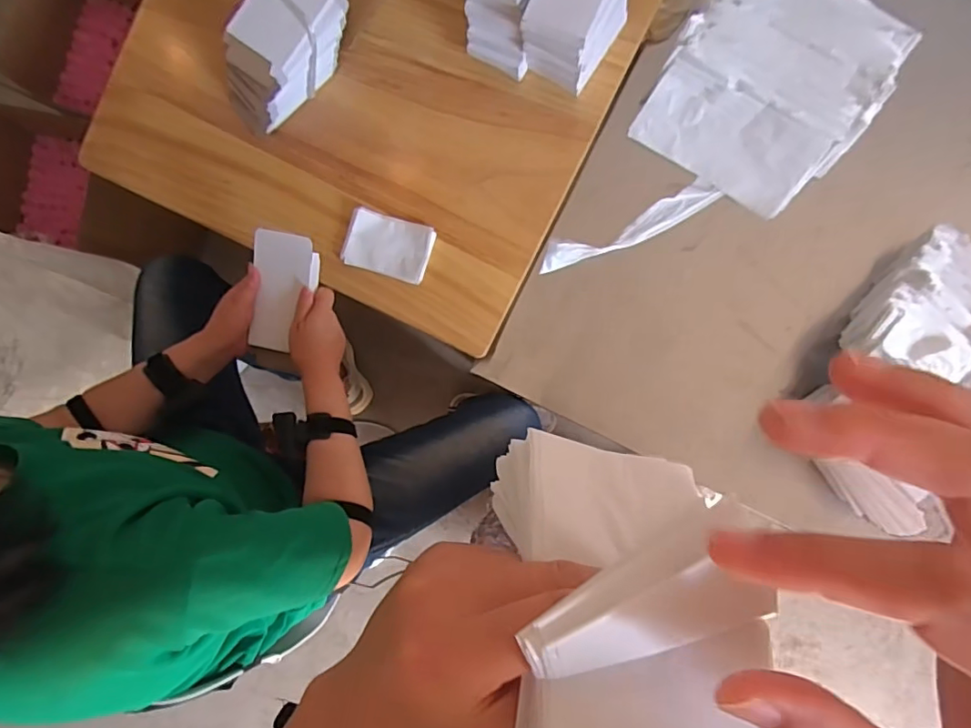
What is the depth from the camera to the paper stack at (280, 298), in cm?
73.1
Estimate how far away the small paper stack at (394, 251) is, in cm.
82.4
